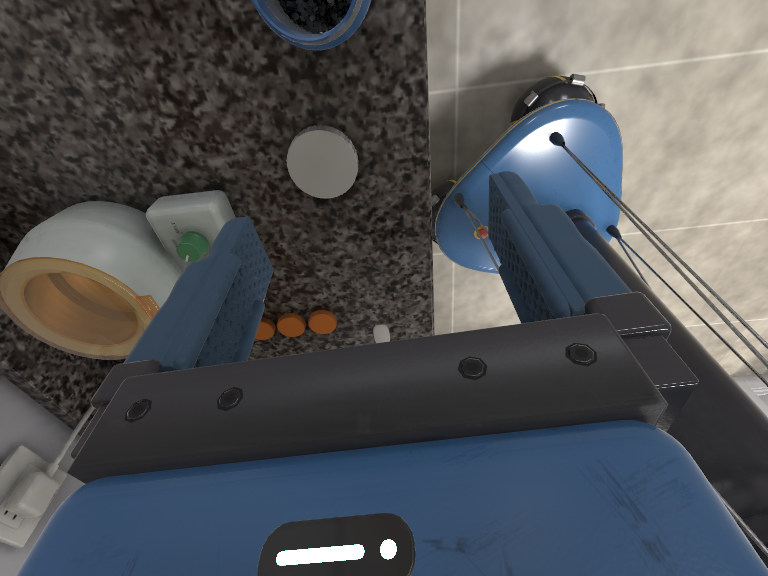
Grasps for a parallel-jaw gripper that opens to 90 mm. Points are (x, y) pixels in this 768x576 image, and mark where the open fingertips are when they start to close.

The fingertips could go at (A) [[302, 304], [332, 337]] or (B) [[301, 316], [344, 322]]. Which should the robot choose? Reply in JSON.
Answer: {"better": "A", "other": "blocked"}

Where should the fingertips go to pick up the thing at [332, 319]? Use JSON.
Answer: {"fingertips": [[309, 303], [334, 334]]}

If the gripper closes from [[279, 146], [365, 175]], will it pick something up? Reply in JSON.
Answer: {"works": true}

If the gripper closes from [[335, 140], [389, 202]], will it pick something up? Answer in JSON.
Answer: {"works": false, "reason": "finger_hits_object"}

